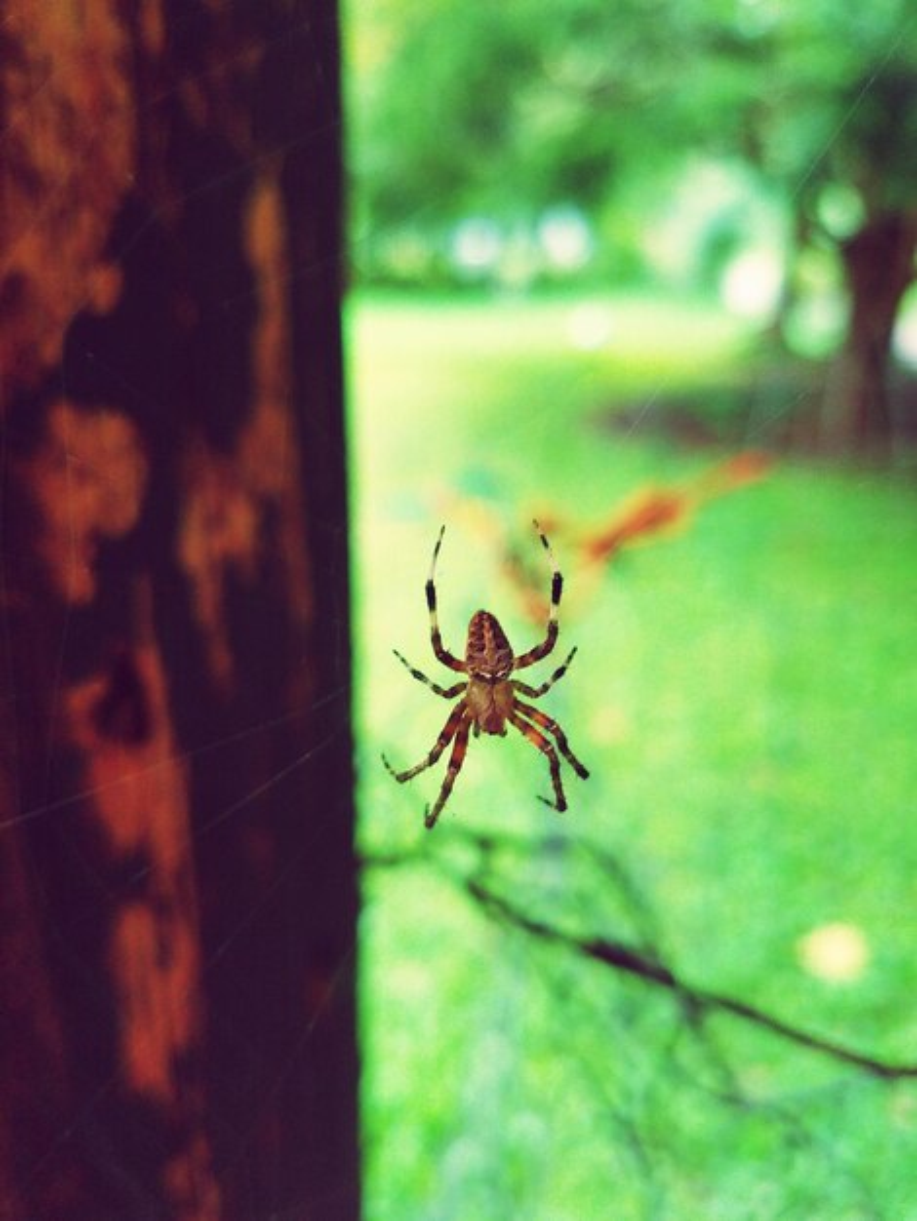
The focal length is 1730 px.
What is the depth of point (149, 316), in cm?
12.4
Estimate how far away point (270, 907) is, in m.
0.139
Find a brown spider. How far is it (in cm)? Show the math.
Position in the image: (492, 691)
Endpoints: (434, 824), (535, 523)
Size in the image = sqrt((535 - 434)^2 + (824 - 523)^2) = 317 px
Real size ≈ 3.6 cm
Depth = focal length * real size / size in the image = 1730 * 3.6 / 317 = 19.6 cm
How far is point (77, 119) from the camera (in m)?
0.117
